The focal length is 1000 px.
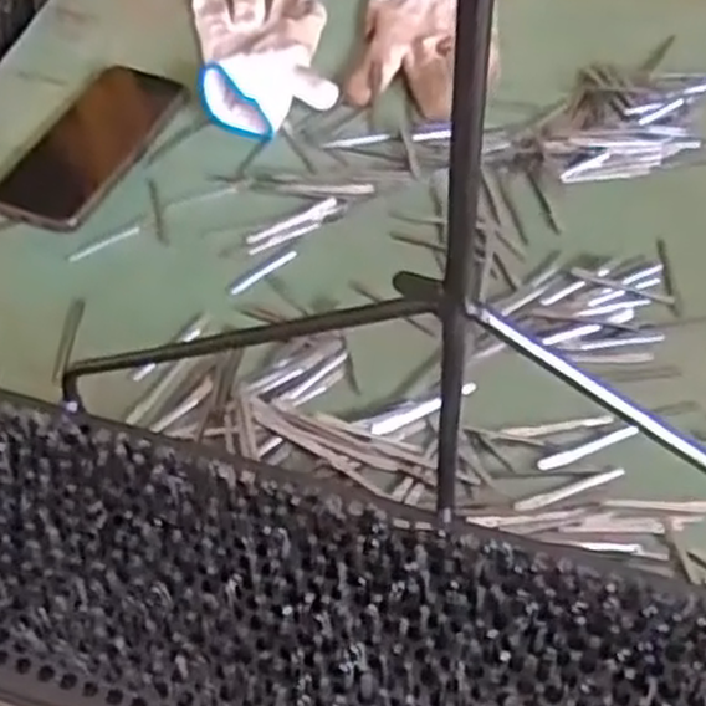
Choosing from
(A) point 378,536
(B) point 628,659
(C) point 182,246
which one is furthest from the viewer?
(C) point 182,246

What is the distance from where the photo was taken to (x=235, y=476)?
489 mm

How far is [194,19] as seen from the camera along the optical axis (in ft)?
2.771

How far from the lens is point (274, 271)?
2.242ft

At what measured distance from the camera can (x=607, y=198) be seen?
0.695 m

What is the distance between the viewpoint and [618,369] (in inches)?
24.21

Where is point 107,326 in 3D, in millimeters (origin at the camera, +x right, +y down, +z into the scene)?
(-161, -17, 660)

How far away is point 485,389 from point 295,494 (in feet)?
0.562

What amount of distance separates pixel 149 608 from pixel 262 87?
0.443 meters

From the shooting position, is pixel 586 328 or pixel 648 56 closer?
pixel 586 328

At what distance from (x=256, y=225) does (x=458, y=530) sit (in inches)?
12.35

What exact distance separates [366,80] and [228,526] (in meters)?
0.431

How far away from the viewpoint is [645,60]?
77.7 centimetres

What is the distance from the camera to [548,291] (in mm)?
650

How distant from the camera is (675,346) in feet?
2.054

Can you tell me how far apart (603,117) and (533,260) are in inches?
5.68

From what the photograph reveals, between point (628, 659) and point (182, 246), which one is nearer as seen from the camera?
point (628, 659)

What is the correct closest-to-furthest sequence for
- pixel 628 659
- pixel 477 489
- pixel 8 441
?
pixel 628 659 → pixel 8 441 → pixel 477 489

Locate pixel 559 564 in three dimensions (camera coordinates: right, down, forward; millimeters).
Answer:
(96, 98, 454)

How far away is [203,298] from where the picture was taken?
0.674 m

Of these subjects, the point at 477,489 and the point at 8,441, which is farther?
the point at 477,489

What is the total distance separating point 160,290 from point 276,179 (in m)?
0.125

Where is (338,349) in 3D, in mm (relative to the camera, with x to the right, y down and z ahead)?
(-9, -2, 630)
